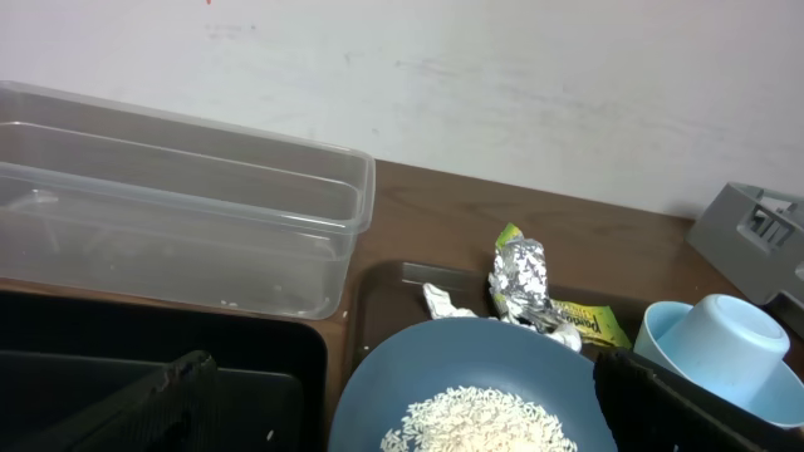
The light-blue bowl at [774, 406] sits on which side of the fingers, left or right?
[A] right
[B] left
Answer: [A] right
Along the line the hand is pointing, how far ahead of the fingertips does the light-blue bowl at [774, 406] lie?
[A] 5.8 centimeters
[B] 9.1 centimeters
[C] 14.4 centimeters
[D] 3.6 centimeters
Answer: [C] 14.4 centimeters
